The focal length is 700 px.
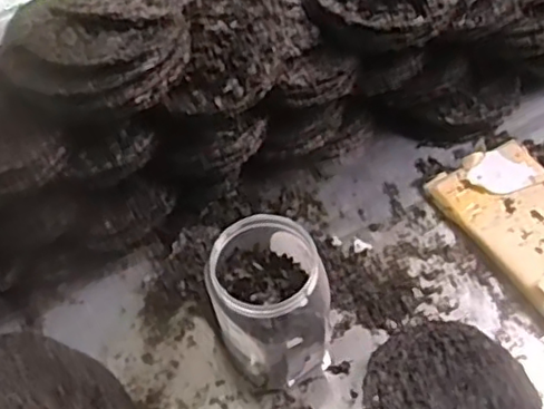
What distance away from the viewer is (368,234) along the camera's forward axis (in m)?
0.960

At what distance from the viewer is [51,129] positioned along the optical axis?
0.765 metres

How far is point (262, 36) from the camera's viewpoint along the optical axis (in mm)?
830

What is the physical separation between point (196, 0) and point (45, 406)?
0.487 metres

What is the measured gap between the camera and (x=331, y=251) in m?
0.938

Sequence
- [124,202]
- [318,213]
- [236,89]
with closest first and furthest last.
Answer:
[236,89]
[124,202]
[318,213]

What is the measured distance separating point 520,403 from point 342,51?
0.472 m

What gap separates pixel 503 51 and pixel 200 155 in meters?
0.441

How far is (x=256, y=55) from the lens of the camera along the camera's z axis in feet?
2.690

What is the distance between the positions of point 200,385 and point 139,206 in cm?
23.8

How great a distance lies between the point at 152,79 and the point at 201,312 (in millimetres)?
300

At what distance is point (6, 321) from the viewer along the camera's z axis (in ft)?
2.923

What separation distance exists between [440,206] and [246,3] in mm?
373

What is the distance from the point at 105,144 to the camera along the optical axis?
2.689ft

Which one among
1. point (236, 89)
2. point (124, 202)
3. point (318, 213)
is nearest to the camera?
point (236, 89)

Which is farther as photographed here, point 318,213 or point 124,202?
point 318,213

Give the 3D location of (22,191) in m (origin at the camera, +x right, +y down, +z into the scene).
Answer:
(-0.257, -0.013, 0.743)

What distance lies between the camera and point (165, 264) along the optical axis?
2.972 ft

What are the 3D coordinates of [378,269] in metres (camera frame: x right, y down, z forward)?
(0.142, 0.086, 0.922)

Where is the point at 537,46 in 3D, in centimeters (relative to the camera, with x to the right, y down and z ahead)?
(36.6, -21.7, 95.8)

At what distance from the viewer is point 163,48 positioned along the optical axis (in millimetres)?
753

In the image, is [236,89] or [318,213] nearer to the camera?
[236,89]
